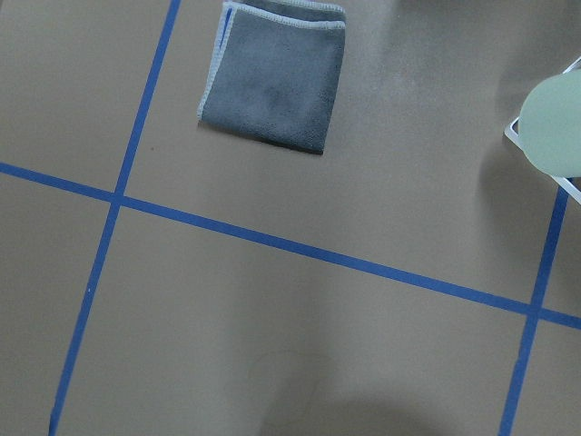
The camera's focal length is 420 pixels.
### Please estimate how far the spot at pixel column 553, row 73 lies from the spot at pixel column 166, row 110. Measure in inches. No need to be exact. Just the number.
14

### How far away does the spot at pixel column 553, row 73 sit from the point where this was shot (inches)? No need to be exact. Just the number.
15

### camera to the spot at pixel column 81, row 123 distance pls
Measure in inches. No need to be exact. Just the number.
17

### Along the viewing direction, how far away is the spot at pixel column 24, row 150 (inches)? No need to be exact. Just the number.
17

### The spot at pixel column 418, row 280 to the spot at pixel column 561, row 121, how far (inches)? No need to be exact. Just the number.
7

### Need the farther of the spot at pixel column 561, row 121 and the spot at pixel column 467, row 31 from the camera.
spot at pixel column 467, row 31

